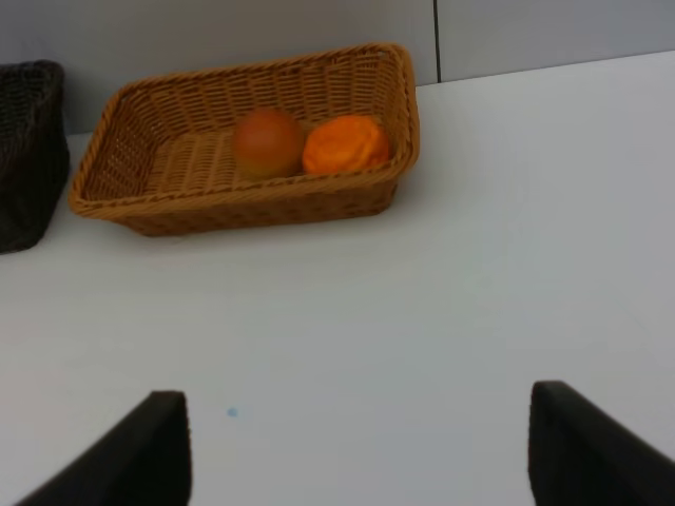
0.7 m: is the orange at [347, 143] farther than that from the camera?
no

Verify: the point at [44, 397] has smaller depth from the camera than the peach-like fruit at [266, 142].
yes

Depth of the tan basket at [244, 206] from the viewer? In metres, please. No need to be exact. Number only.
0.51

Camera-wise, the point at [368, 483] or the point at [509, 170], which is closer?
point at [368, 483]

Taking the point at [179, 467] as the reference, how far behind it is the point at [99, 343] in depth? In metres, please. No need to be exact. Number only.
0.38

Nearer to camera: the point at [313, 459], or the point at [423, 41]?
point at [313, 459]

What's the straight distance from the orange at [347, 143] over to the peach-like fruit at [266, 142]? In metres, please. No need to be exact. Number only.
0.08

